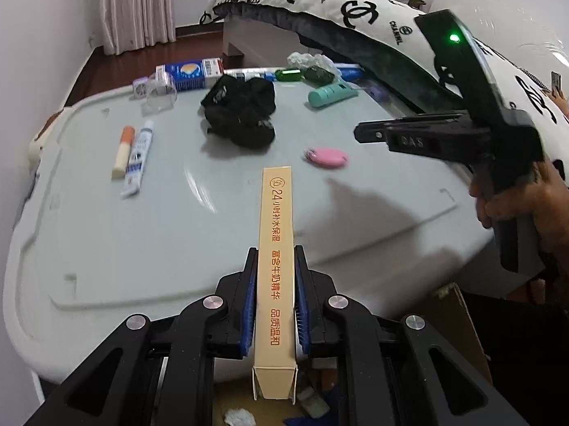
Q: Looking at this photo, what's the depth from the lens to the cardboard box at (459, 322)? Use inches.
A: 9.1 inches
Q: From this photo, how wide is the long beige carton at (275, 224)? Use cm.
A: 1.4 centimeters
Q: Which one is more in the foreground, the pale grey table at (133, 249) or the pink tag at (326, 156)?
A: the pale grey table
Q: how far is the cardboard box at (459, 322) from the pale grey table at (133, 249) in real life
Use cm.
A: 38.8 centimeters
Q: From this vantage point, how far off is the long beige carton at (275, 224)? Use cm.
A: 10.7 centimeters
